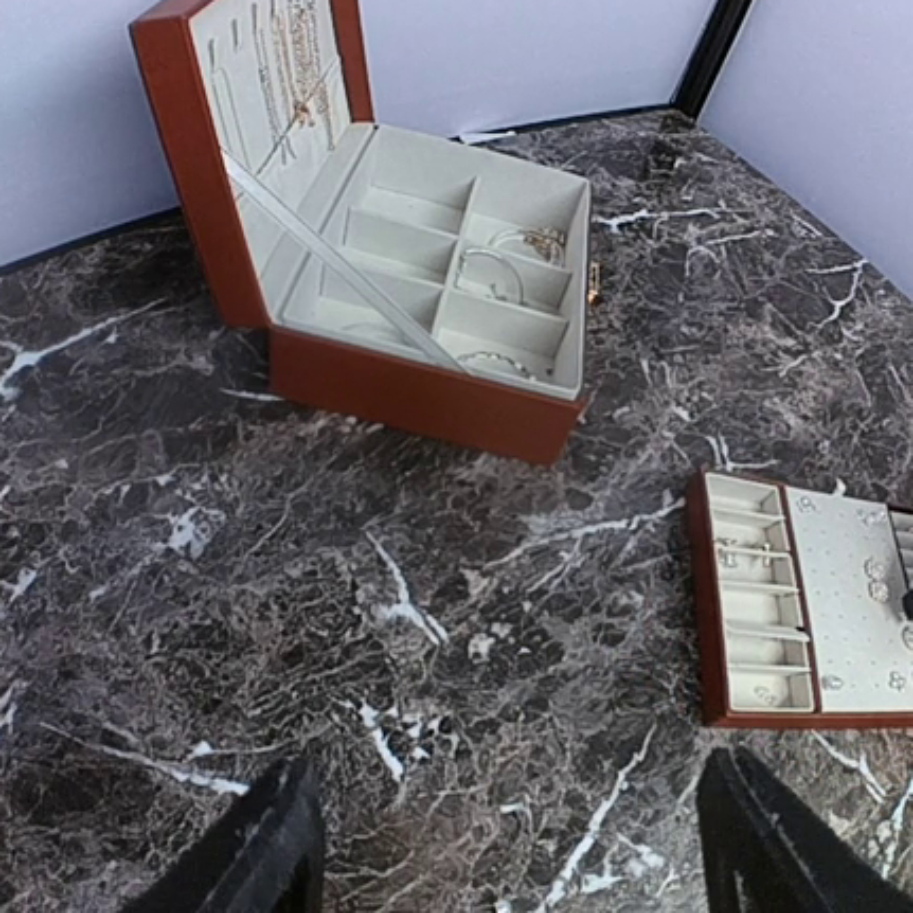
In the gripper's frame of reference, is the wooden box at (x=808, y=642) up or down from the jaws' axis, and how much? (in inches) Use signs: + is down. 7.1
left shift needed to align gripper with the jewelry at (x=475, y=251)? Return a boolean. True
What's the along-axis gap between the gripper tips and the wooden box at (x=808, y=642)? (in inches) 8.6
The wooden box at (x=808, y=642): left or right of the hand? right
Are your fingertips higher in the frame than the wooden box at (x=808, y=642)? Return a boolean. False
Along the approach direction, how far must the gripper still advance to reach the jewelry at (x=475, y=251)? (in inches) 16.9
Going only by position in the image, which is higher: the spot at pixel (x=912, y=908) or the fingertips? The fingertips
